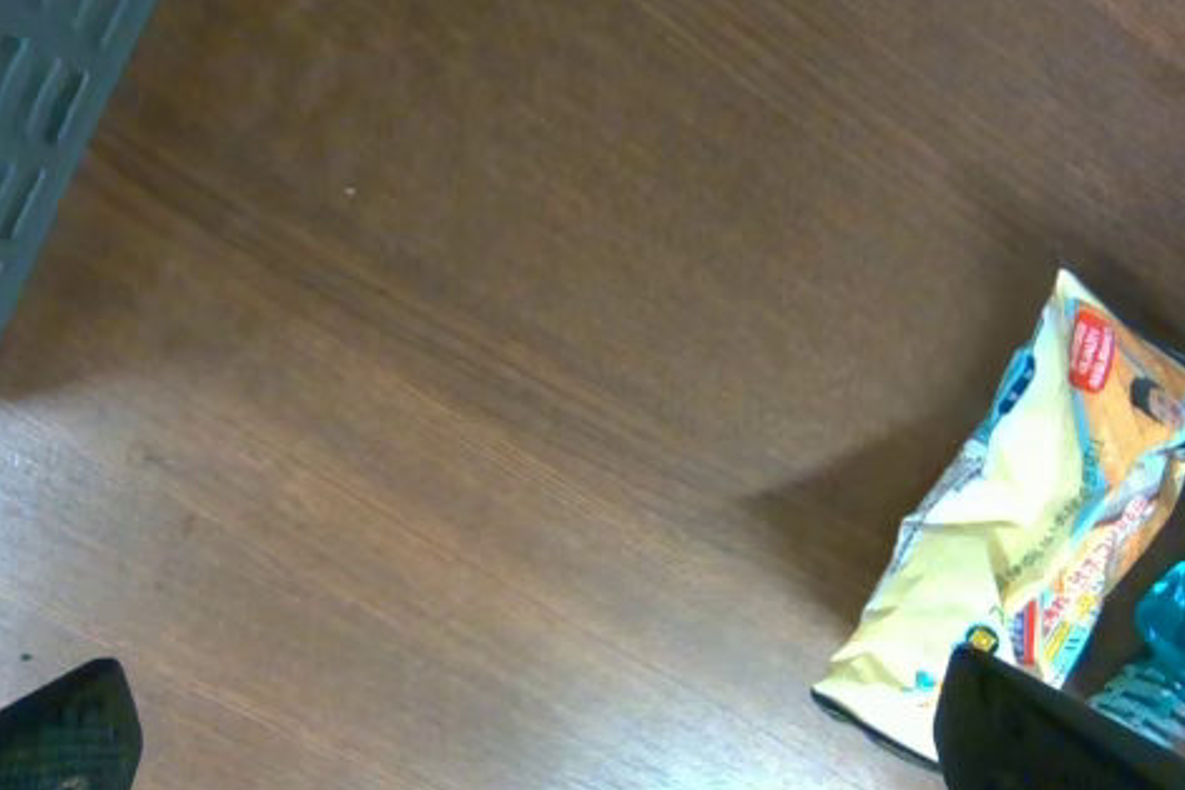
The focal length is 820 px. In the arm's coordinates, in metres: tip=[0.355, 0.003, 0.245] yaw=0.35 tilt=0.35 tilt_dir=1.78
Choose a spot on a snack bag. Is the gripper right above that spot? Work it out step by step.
Snack bag: at (1035, 522)
Going straight down, the gripper lands at: (509, 424)
Error right in the image ≈ 0.208 m
Error up in the image ≈ -0.032 m
Image right, in the arm's axes = (cos(yaw), sin(yaw)) = (cos(0.35), sin(0.35)) = (0.939, 0.343)
Image up, in the arm's axes = (-sin(yaw), cos(yaw)) = (-0.343, 0.939)
Move = error right × image right + error up × image up = 0.208 × (0.939, 0.343) + (-0.032) × (-0.343, 0.939) = (0.206, 0.041) m
Target = tip + move = (0.355, 0.003) + (0.206, 0.041) = (0.561, 0.044) m
Distance to move = √(0.206² + 0.041²) = 0.210 m
Lined up (within 0.02 m)? 0.210 ≥ 0.02, so no
